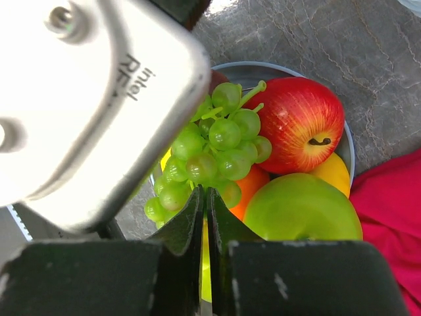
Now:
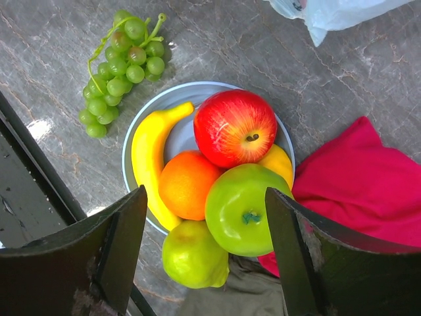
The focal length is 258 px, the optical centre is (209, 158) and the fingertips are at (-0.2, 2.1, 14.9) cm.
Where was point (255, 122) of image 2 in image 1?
[327, 122]
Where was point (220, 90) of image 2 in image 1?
[278, 76]
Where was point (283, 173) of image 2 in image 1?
[342, 188]
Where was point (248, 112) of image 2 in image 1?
[321, 109]
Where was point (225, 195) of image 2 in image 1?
[275, 210]
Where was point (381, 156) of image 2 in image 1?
out of view
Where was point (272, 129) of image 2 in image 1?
[339, 132]
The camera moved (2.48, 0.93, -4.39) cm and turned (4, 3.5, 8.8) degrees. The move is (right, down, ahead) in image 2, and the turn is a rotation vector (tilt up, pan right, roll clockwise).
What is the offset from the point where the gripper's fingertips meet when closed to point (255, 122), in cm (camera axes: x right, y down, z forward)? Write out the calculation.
Match in image 1: (327, 122)
Lens distortion: small
Without the rotation = (327, 122) rotated by (-4, -3.5, -8.8) degrees = (302, 125)
Disparity in x = 302 - 255 = 47 px
Pixels from centre = 302 - 209 = 93 px
Depth = (focal length * move right - pixels from centre * move ahead) / disparity = (258 * 2.48 - 93 * (-4.39)) / 47 = (639.84 - (-408.27)) / 47 = 1048.11 / 47 = 22.3 cm
Right of the camera = (x - centre x) * depth / focal length = (255 - 209) * 22.3 / 258 = 4.0 cm
Down from the camera = (y - centre y) * depth / focal length = (122 - 158) * 22.3 / 258 = -3.1 cm
Offset = (right, down, depth) - fingertips = (4.0, -3.1, 22.3) - (-0.2, 2.1, 14.9) = (4.2, -5.2, 7.4) cm
Between the fingers? no
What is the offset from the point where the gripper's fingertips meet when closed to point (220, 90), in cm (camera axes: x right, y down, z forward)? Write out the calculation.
Match in image 1: (278, 76)
Lens distortion: small
Without the rotation = (278, 76) rotated by (-4, -3.5, -8.8) degrees = (249, 88)
Disparity in x = 249 - 220 = 29 px
Pixels from centre = 249 - 209 = 40 px
Depth = (focal length * move right - pixels from centre * move ahead) / disparity = (258 * 2.48 - 40 * (-4.39)) / 29 = (639.84 - (-175.6)) / 29 = 815.44 / 29 = 28.1 cm
Right of the camera = (x - centre x) * depth / focal length = (220 - 209) * 28.1 / 258 = 1.2 cm
Down from the camera = (y - centre y) * depth / focal length = (90 - 158) * 28.1 / 258 = -7.4 cm
Offset = (right, down, depth) - fingertips = (1.2, -7.4, 28.1) - (-0.2, 2.1, 14.9) = (1.4, -9.5, 13.2) cm
Between the fingers? no
